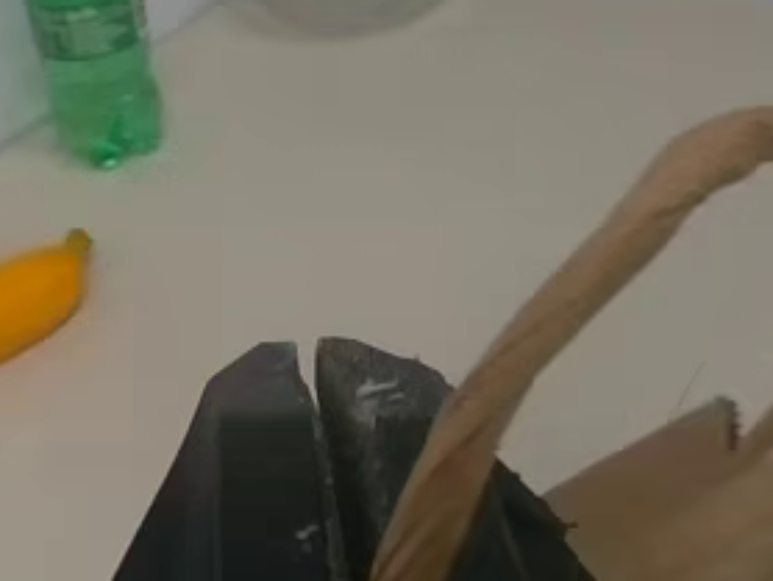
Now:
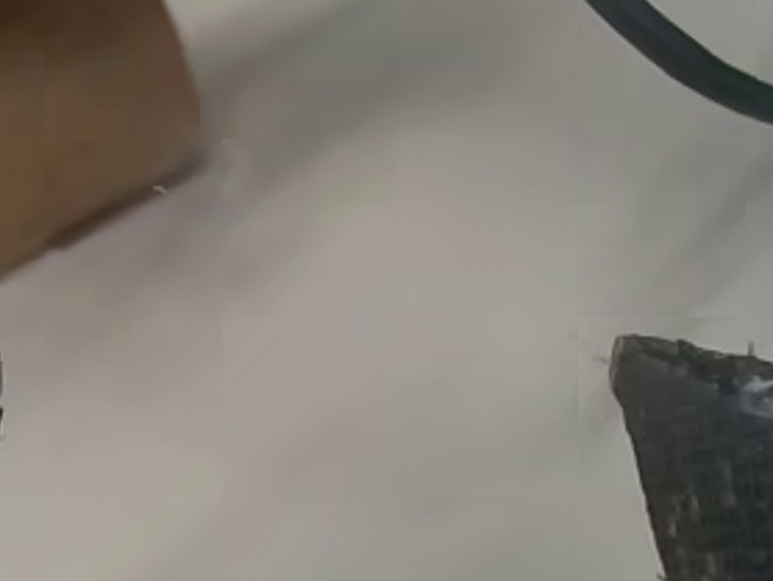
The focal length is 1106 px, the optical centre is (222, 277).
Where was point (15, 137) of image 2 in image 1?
out of view
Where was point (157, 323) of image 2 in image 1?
out of view
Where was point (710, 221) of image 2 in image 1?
out of view
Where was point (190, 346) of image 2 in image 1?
out of view
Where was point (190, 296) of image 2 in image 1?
out of view
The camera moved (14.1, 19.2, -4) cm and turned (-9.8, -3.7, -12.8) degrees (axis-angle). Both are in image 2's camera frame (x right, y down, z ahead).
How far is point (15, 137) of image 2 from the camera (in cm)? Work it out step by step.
Match in image 1: out of view, so can't triangulate
Depth by eye ~ 27.6 cm
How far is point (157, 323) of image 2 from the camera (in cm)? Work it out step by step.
Match in image 1: out of view, so can't triangulate
Depth by eye ~ 28.0 cm
